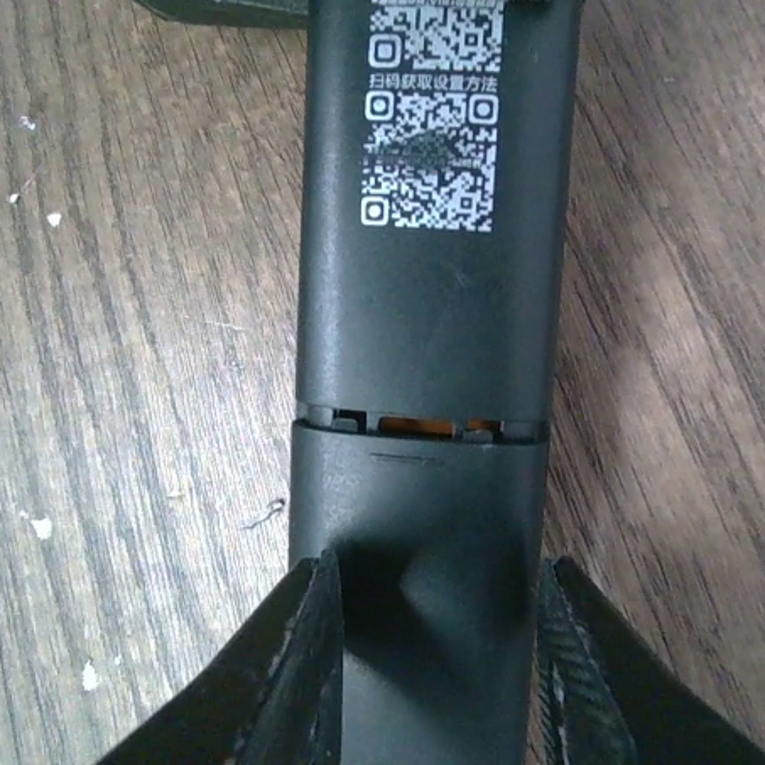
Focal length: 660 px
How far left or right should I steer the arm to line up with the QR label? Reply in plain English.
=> 0.5 centimetres left or so.
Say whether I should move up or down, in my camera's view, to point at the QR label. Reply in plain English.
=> I'd say up.
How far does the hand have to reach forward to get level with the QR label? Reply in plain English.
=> About 2.6 centimetres, forward only.
